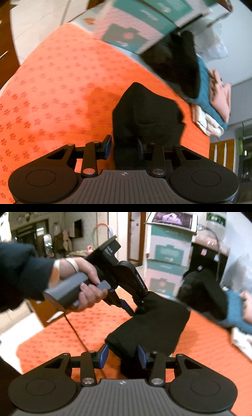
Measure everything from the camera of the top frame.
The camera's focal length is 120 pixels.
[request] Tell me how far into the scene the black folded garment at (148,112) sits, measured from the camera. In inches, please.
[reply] 6.9 in, roughly.
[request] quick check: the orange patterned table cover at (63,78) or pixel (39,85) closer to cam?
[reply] pixel (39,85)
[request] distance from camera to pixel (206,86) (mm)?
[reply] Estimated at 394 mm.
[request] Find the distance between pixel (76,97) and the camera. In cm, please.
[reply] About 19.6 cm from the camera.
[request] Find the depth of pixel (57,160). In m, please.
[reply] Approximately 0.067 m.
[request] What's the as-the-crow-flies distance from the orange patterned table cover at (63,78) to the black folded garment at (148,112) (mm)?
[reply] Somewhere around 159 mm.
